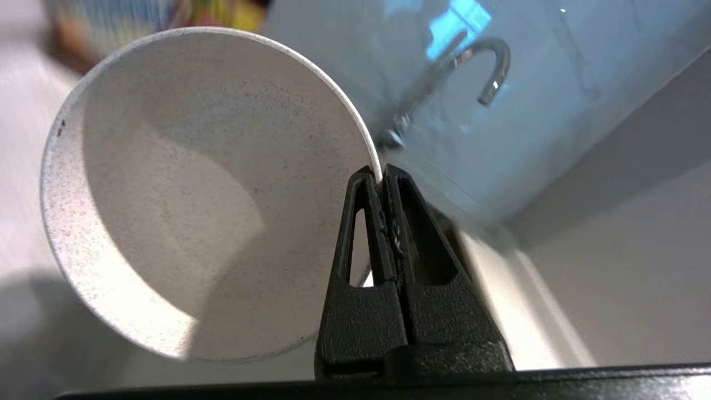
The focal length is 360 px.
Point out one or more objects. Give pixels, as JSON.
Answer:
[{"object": "off-white bowl", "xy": [183, 188]}]

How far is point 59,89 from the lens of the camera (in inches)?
14.10

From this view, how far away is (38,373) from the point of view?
20.2cm
